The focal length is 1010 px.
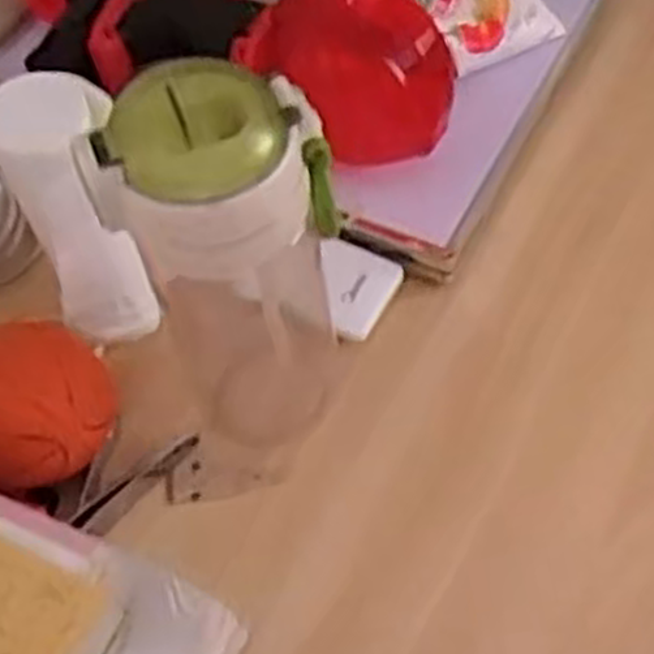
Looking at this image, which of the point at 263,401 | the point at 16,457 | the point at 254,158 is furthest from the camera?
the point at 263,401

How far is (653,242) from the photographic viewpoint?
56.7 centimetres

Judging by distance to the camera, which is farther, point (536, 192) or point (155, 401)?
point (536, 192)

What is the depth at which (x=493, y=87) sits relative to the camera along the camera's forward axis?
59.4 cm

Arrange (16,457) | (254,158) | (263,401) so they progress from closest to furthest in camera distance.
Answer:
1. (254,158)
2. (16,457)
3. (263,401)

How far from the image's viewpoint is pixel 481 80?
0.59 metres

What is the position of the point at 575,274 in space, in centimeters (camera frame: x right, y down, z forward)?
(13.7, -3.0, 55.2)

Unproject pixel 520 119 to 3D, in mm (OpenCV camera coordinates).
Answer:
(115, -122, 605)

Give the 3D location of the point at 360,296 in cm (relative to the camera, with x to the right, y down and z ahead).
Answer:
(1.8, -1.5, 53.0)

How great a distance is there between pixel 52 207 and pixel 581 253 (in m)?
0.28

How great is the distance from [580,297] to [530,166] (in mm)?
93

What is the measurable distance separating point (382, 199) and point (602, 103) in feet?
0.49

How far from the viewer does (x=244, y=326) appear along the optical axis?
0.52 meters

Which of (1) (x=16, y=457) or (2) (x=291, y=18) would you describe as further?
(2) (x=291, y=18)

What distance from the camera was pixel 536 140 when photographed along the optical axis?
60.0 centimetres

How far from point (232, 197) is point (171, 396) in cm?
18.6

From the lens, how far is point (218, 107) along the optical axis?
14.63 inches

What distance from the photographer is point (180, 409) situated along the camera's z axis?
51.1 cm

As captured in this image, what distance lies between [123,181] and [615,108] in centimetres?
36.3

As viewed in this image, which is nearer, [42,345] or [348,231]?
[42,345]

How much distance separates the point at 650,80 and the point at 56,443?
414mm

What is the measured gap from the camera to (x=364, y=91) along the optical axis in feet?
1.74

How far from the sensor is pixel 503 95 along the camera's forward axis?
1.963 ft
